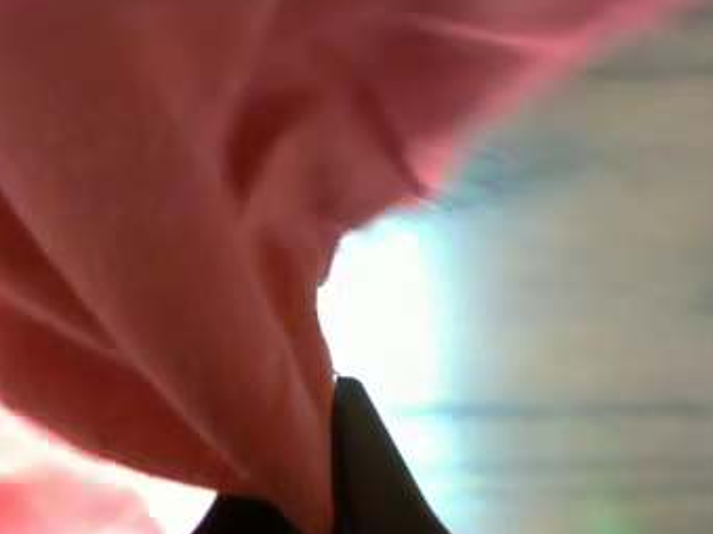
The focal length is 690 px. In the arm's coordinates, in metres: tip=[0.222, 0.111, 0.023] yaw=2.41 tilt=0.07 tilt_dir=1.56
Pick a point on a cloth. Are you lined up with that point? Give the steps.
Cloth: pixel (72, 51)
Going straight down, the gripper lands at: (303, 284)
Error right in the image ≈ -0.036 m
Error up in the image ≈ 0.044 m
Image right, in the arm's axes = (cos(yaw), sin(yaw)) = (cos(2.41), sin(2.41)) = (-0.744, 0.668)
Image up, in the arm's axes = (-sin(yaw), cos(yaw)) = (-0.668, -0.744)
Move = error right * image right + error up * image up = -0.036 * (-0.744, 0.668) + 0.044 * (-0.668, -0.744) = (-0.003, -0.057) m
New position = tip + move = (0.222, 0.111) + (-0.003, -0.057) = (0.219, 0.054) m
Length of the move = sqrt((-0.003)^2 + (-0.057)^2) = 0.057 m
Lined up (within 0.02 m)? 0.057 >= 0.02, so no
